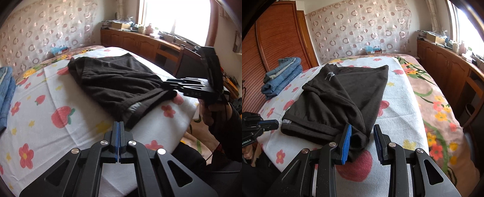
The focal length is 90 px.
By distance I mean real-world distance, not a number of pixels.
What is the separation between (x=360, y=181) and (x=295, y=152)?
12.8 centimetres

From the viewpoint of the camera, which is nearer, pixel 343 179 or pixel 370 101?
pixel 343 179

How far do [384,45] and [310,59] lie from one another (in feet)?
5.401

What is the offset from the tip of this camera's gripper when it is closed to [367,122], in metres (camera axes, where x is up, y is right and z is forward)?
(0.007, 0.007, 0.020)

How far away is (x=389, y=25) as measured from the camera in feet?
4.942

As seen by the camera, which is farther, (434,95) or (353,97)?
(434,95)

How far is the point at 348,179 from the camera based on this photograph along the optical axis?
0.095 m

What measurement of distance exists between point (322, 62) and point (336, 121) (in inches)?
106.30

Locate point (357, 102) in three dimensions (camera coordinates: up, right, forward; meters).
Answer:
(0.004, -0.010, 0.192)

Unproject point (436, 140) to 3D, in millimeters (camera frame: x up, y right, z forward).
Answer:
(-182, 377, 347)

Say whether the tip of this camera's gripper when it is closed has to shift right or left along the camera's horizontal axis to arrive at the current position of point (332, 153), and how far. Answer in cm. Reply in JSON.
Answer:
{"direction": "left", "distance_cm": 2.7}

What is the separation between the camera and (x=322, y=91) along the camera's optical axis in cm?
21.5

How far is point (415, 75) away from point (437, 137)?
0.660 m

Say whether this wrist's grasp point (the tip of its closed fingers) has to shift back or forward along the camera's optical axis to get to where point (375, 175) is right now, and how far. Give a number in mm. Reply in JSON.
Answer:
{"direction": "back", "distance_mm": 35}

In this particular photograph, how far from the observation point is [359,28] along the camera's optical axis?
5.390 ft

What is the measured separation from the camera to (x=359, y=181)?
9.1 centimetres

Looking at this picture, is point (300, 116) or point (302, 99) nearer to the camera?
point (300, 116)

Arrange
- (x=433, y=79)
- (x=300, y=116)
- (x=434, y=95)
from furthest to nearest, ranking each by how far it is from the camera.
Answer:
(x=433, y=79) → (x=434, y=95) → (x=300, y=116)

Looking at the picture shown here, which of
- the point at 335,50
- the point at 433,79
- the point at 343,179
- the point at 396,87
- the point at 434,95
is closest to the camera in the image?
the point at 343,179

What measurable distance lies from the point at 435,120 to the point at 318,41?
273.4 centimetres

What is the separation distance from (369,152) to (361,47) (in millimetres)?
2345

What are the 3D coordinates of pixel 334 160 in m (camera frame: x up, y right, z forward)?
(-0.046, -0.023, 0.066)

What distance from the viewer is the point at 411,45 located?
175.2 centimetres

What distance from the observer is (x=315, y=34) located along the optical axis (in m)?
1.733

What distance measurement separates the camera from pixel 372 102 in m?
0.178

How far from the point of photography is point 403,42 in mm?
1737

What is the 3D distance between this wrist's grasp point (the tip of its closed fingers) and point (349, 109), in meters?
0.050
